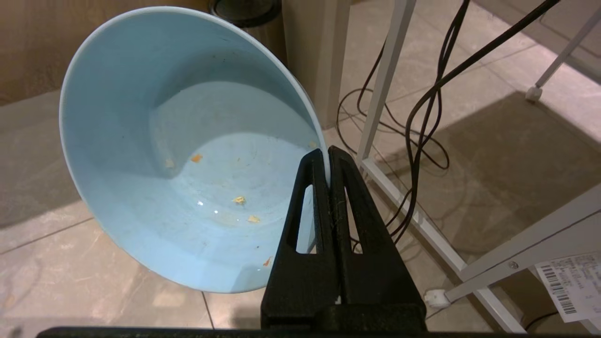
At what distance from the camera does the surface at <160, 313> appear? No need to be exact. 69 centimetres
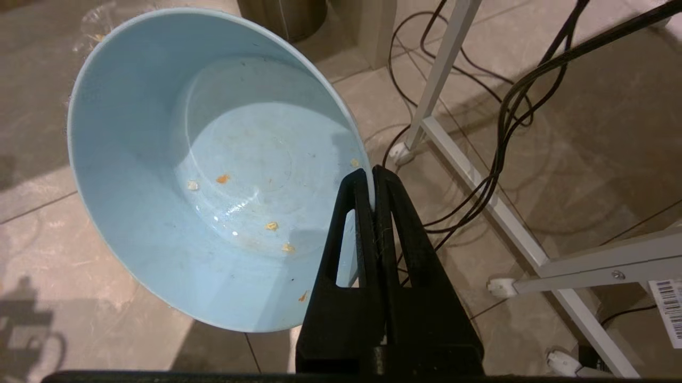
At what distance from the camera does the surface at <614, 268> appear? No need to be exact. 39 centimetres
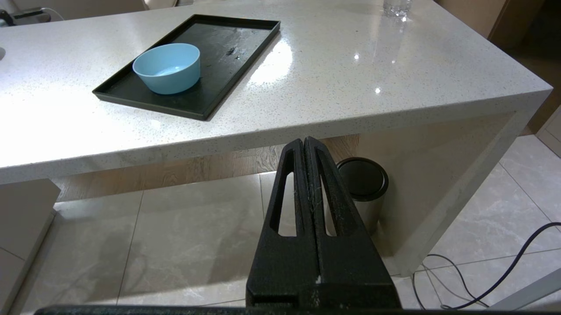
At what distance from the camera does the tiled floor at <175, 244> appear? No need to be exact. 124 centimetres
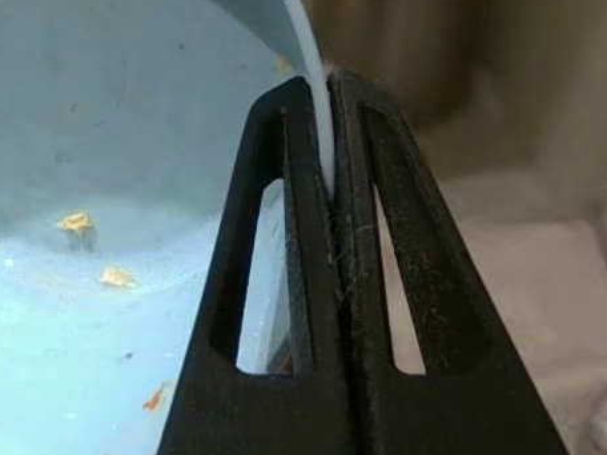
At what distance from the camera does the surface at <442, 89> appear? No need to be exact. 100 centimetres
